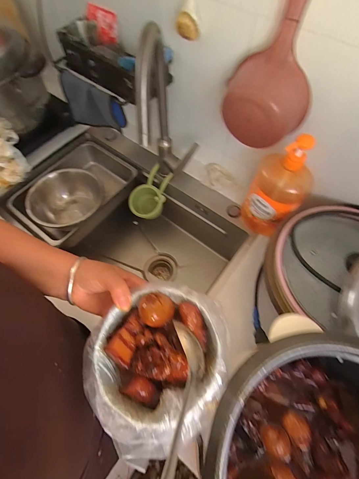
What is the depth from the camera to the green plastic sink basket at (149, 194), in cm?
75.2
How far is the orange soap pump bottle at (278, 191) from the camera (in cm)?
53.5
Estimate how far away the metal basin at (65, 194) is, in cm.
73.0
